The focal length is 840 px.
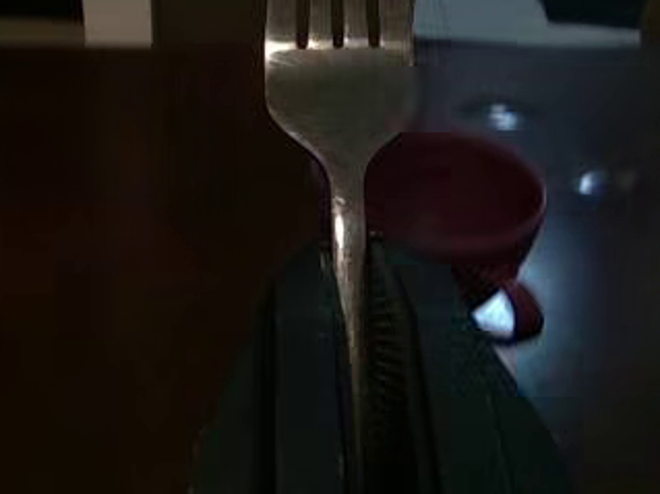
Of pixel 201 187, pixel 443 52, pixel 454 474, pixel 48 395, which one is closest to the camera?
pixel 454 474

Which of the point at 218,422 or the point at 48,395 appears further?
the point at 48,395

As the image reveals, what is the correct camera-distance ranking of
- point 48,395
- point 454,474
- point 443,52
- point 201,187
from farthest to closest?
point 443,52 > point 201,187 > point 48,395 > point 454,474

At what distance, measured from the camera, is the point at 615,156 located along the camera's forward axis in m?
0.498

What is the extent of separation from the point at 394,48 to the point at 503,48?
0.524 metres

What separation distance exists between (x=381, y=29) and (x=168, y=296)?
10.22 inches

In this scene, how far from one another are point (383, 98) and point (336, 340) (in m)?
0.048

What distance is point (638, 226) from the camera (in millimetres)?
440

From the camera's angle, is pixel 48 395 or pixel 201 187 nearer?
pixel 48 395

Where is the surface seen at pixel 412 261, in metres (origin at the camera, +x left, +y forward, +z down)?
(-0.010, 0.100, 0.002)

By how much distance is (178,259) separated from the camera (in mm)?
389

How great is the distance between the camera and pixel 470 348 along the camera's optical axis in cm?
8.6

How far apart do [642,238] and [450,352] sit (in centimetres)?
37.3

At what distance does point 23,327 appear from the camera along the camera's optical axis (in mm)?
344

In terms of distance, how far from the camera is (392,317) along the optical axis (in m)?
0.091

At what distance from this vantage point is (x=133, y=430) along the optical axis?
30.5 cm

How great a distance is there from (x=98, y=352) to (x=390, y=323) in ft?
0.872

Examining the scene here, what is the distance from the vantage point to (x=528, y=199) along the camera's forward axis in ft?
1.162

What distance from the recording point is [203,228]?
0.411 m

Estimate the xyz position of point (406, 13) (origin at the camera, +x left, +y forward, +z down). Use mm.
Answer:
(-12, 127, -36)

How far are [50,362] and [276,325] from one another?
26.6 cm

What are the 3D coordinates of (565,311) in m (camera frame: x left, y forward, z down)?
(-0.102, 0.379, 0.027)
